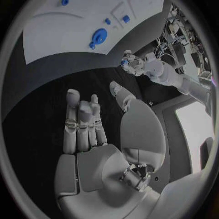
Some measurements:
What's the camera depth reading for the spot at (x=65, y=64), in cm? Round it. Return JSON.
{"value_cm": 20}

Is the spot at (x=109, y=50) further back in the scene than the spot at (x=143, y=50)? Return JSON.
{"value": false}

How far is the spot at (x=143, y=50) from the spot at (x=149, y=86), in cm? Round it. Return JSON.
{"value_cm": 195}

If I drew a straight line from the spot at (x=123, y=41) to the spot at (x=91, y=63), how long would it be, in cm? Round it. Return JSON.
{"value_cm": 24}

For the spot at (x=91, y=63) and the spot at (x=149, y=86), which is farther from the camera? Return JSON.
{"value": "spot at (x=149, y=86)"}

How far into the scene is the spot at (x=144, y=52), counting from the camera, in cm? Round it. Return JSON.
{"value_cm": 120}

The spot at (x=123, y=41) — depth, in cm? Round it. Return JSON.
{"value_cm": 29}

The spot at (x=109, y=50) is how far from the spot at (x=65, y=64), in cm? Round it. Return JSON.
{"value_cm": 26}

